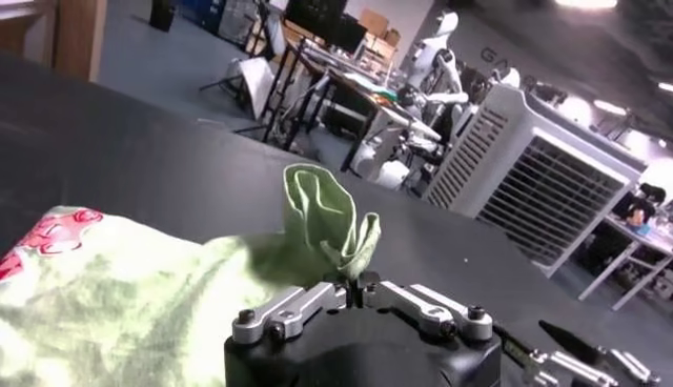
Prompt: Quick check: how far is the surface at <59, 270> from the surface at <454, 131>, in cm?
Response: 210.7

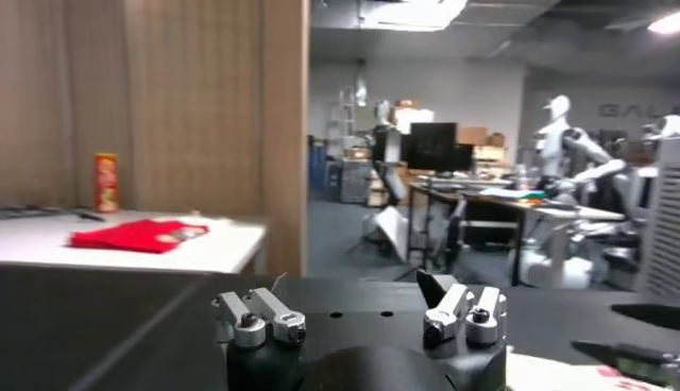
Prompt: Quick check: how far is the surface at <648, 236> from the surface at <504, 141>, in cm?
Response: 626.1

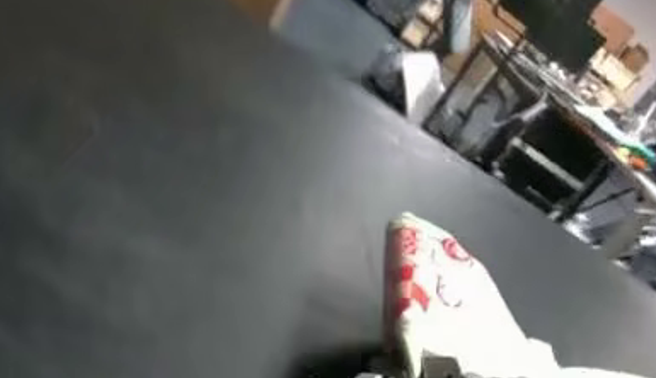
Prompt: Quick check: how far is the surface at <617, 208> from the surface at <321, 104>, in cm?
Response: 357.6

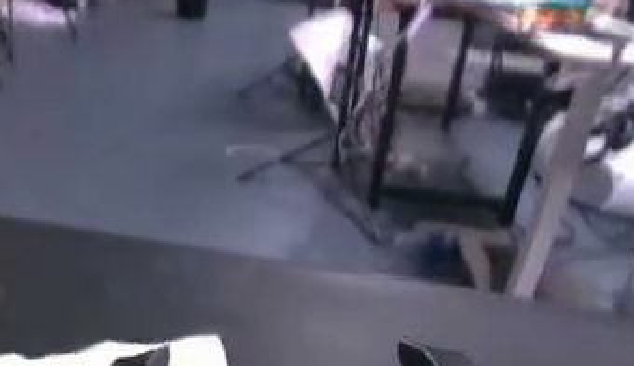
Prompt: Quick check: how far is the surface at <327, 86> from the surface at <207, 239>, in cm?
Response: 136.0

